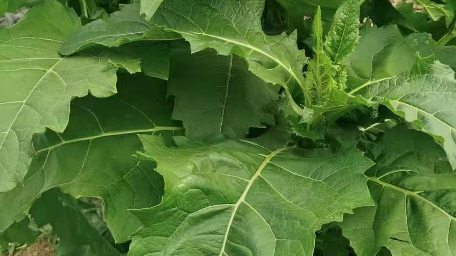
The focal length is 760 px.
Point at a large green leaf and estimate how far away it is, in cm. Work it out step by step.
Pixel: (204, 31)
Edge pixels: (69, 37), (303, 52)
Apparent size = √((303 - 69)² + (52 - 37)²) = 234 px
True size ≈ 31.0 cm
Distance = focal length · true size / apparent size = 760 · 31.0 / 234 = 100.7 cm
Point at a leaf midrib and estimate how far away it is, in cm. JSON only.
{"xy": [225, 242], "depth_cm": 86.6}
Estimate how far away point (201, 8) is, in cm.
103.1
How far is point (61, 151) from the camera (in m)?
1.029
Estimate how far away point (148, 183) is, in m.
1.035
